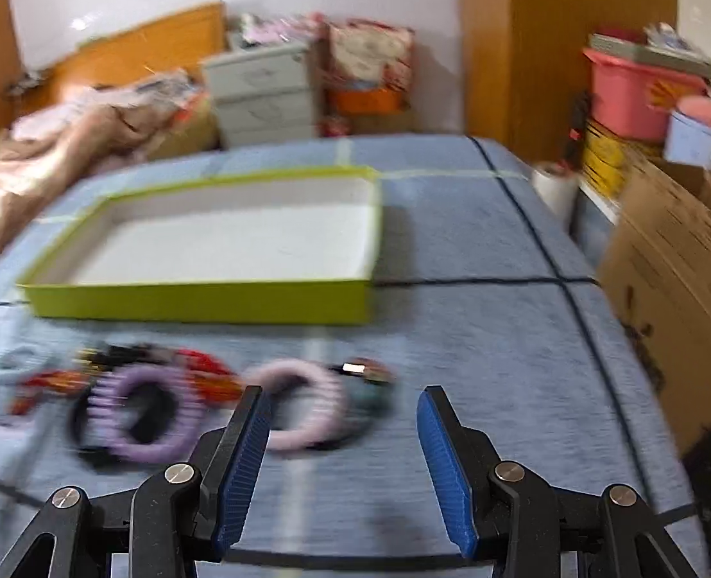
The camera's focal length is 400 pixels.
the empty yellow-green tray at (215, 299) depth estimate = 21.7 cm.
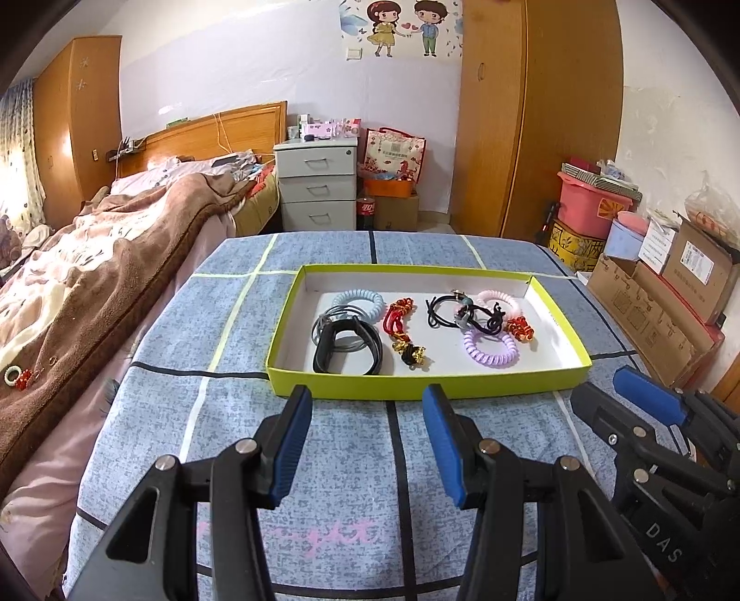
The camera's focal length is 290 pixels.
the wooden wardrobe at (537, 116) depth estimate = 71.9 cm.
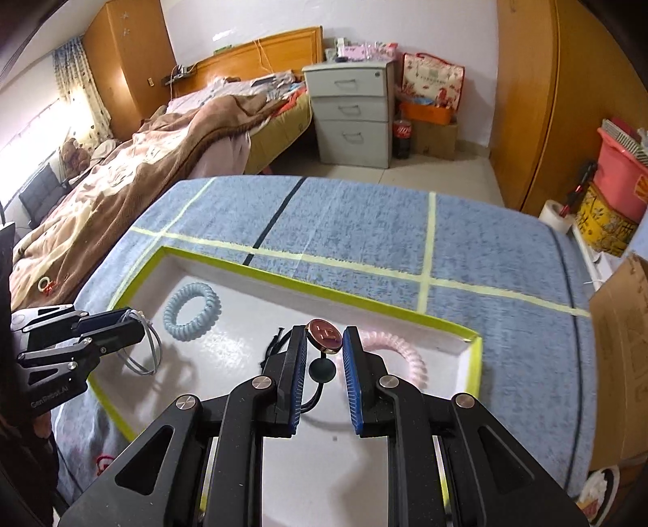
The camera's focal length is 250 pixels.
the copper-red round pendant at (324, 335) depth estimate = 11.6 cm.
